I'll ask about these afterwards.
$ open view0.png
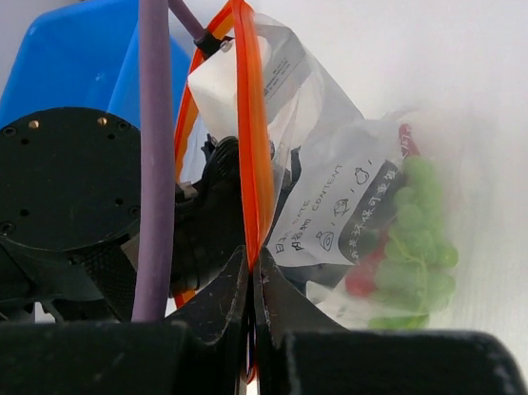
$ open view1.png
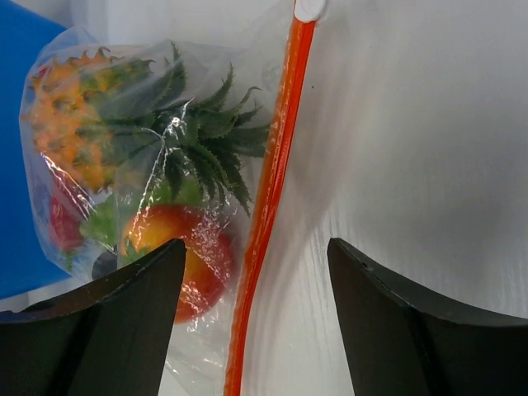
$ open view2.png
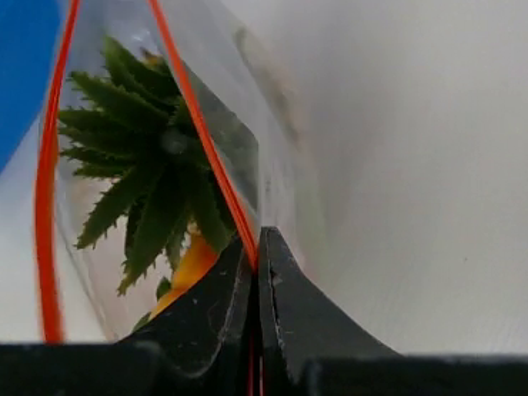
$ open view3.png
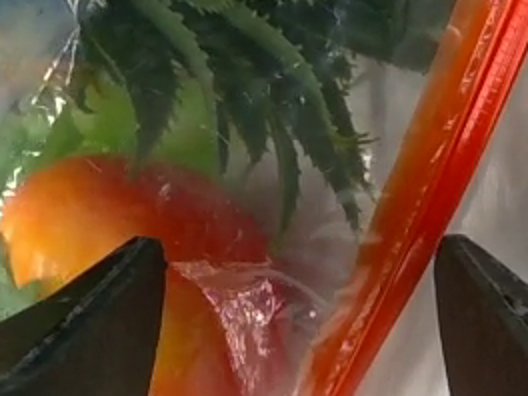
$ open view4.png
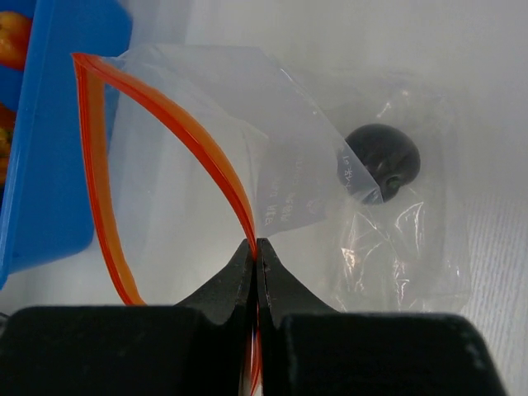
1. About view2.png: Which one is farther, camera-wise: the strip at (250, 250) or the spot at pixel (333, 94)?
the spot at pixel (333, 94)
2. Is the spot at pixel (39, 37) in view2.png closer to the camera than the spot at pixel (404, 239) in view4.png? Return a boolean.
false
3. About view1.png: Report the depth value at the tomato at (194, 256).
19.6 centimeters
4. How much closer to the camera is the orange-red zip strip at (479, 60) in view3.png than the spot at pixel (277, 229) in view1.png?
6.9 centimeters
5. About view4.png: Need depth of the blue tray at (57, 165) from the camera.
35.6 centimeters
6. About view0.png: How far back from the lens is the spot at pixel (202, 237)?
19.0 centimeters
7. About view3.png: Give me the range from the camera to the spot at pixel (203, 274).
16.5 centimeters
